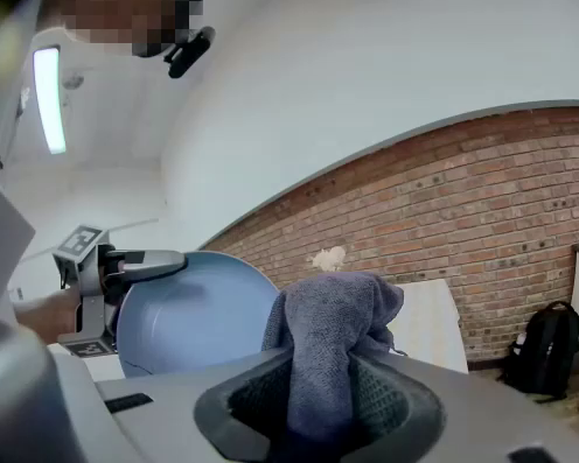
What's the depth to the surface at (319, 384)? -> 6.8 cm.
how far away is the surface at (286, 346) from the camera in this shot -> 9.0 cm.
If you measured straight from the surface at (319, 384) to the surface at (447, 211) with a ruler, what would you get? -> 97.9 cm.
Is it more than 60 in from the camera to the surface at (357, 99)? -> No.
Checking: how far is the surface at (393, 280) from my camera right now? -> 86.5 cm.
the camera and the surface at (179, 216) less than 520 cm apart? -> Yes.
